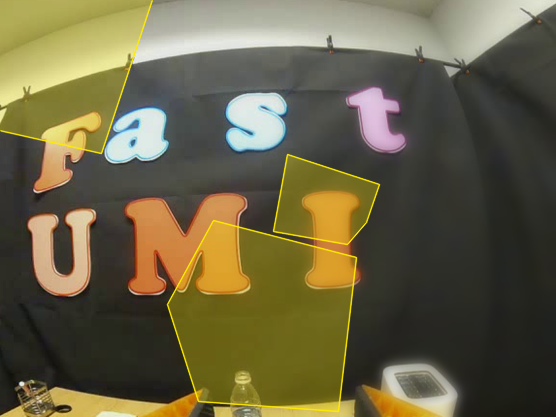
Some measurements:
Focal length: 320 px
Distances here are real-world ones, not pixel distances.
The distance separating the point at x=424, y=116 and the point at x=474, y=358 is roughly 0.952 m.
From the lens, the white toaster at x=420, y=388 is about 0.414 m away.
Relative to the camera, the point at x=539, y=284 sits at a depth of 0.665 m.
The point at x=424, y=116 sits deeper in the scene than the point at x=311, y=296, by 0.184 m.
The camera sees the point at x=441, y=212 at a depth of 0.879 m.
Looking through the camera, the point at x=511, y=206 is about 0.814 m away.
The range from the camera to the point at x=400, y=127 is 0.962 m.
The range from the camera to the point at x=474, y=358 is 0.754 m.
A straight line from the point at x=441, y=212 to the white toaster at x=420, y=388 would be 0.632 m long.
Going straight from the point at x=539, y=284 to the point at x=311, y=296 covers 0.714 m.
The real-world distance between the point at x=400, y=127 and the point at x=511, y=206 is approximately 0.477 m.
